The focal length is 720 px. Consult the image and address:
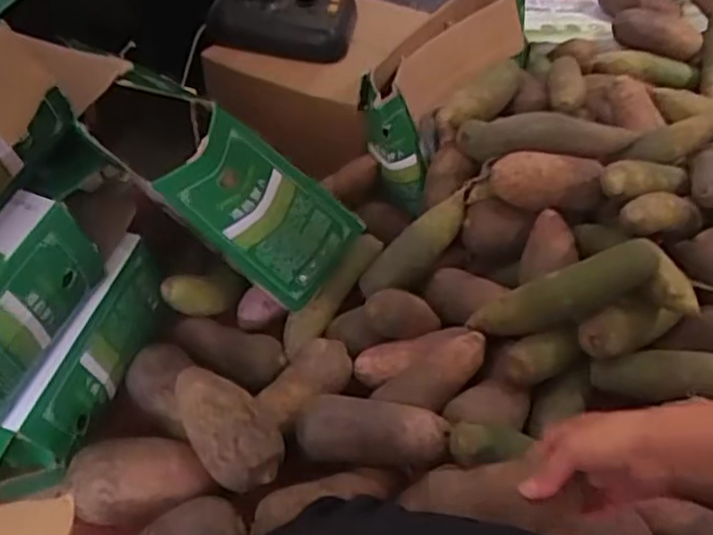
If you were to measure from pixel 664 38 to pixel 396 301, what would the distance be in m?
0.78

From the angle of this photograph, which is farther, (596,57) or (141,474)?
(596,57)

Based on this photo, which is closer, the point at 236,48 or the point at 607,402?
the point at 607,402

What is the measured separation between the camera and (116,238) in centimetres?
86.6

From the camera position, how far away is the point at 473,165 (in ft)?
3.29

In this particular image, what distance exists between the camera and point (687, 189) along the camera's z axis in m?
0.94

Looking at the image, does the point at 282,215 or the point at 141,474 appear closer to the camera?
the point at 141,474

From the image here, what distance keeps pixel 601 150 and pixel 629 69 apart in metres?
0.33

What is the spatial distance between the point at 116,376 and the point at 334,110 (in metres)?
0.54

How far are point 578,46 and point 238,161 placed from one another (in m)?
0.75

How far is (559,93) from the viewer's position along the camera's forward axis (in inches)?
40.53

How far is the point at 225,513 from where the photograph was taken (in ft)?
2.37

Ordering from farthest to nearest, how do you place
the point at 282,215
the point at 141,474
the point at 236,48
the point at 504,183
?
the point at 236,48
the point at 504,183
the point at 282,215
the point at 141,474

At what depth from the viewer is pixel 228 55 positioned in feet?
3.85

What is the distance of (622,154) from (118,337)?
70.1 centimetres

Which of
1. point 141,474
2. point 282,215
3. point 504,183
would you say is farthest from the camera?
point 504,183

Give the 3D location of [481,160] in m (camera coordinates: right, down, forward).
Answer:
(0.172, -0.148, 0.997)

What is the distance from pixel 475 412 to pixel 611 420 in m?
0.27

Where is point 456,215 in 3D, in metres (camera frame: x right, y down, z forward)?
(0.132, -0.069, 0.953)

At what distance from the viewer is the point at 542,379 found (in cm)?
83.4

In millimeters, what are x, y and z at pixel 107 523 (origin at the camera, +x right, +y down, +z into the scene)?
(-258, 265, 735)

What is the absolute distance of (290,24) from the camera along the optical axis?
1207 millimetres

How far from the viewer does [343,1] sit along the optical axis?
4.036ft
